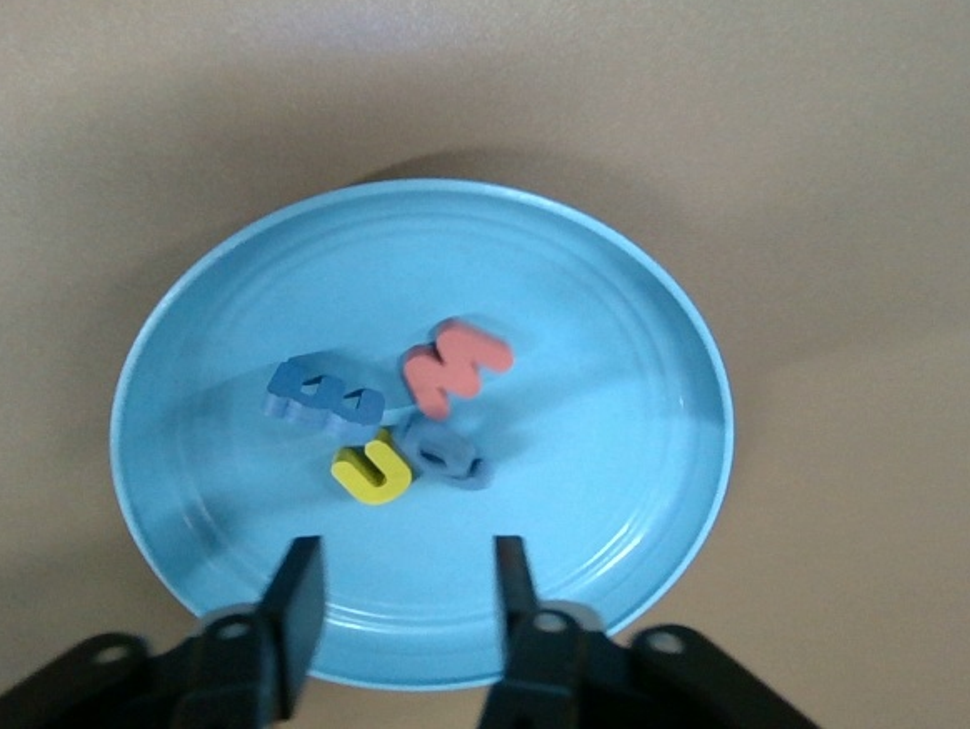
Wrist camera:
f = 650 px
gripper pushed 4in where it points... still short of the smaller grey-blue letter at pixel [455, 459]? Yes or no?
no
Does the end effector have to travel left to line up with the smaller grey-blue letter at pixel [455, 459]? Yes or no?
no
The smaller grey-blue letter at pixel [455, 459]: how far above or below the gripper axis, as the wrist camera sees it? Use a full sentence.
In the eye-in-hand camera, the up/down gap between the gripper's aim and the smaller grey-blue letter at pixel [455, 459] is 0.4in up.
